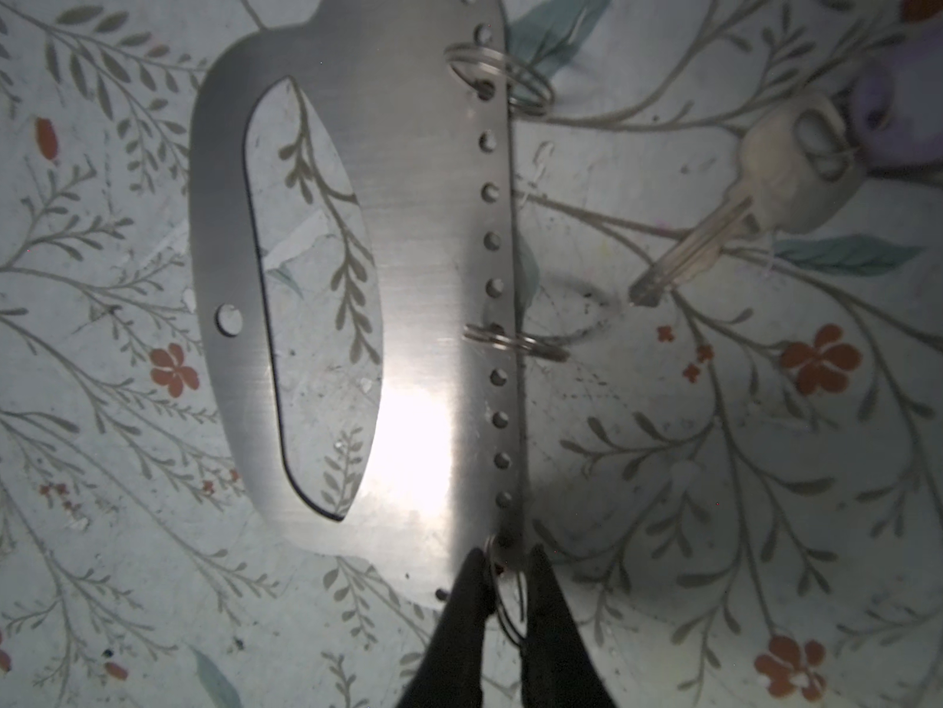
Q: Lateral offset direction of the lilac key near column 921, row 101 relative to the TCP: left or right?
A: Right
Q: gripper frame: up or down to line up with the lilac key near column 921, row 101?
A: Up
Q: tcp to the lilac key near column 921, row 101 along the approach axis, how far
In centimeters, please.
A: 2.6 cm
